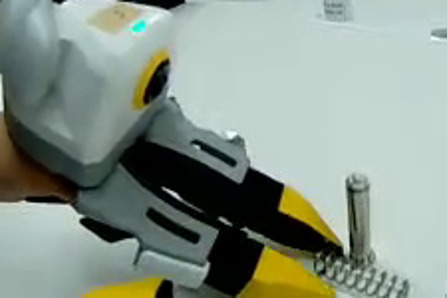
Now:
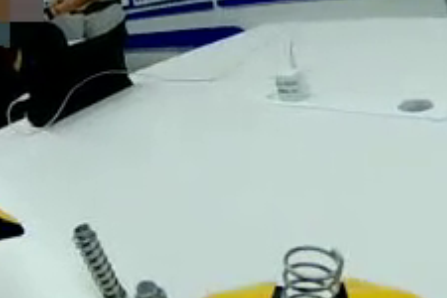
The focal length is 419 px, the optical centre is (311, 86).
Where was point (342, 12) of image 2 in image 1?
out of view
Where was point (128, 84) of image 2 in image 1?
[180, 2]
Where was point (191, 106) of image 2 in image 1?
[244, 21]
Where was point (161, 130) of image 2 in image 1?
[217, 40]
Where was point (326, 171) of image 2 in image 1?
[365, 78]
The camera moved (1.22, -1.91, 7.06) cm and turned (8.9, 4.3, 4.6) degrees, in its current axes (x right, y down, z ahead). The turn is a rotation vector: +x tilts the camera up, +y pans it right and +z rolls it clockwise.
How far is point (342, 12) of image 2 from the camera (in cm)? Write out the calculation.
Match in image 1: out of view, so can't triangulate
Depth ≈ 251.3 cm
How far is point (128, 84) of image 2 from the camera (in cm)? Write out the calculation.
Match in image 1: (180, 2)
Lens distortion: too large to triangulate
Depth ≈ 80.1 cm
